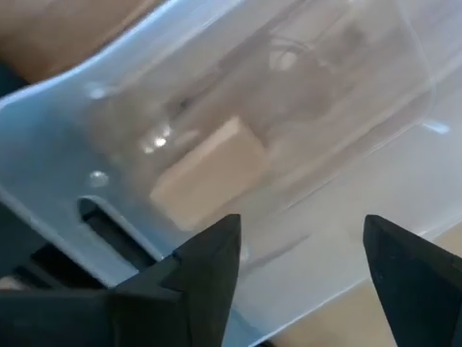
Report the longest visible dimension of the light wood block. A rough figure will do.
0.07m.
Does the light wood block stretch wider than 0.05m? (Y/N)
N.
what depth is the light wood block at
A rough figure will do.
0.17m.
